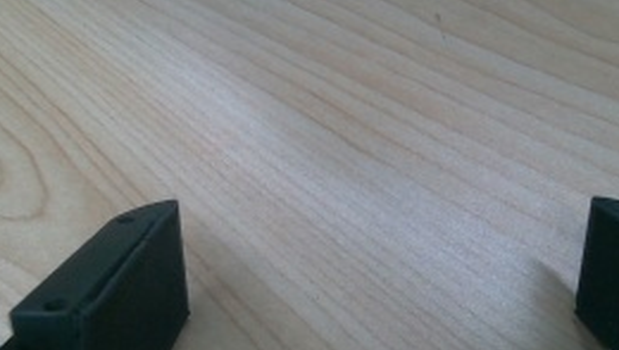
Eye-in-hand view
Question: Kindly provide the distance between point (96,210) and point (8,77). Report lengths in inches. Just the number.
Answer: 2.0

Question: What's the spatial distance between point (596,65) and point (113,225) (inches)? Just the number.
Answer: 4.8

Question: which one closer to camera, point (96,210) or point (113,225)?
Answer: point (113,225)

Question: Depth to point (482,205), please. Report lengths in inches. Just the number.
Answer: 4.4

Question: Point (596,65) is how far from the camera (inches)? Just the number.
Answer: 5.1

Question: Depth reading at point (310,22) (inches)? Just the number.
Answer: 5.6

Question: Point (8,77) — depth (inches)? Just the number.
Answer: 5.4

Question: Point (274,172) is less than 2 in from camera, true?
Answer: No

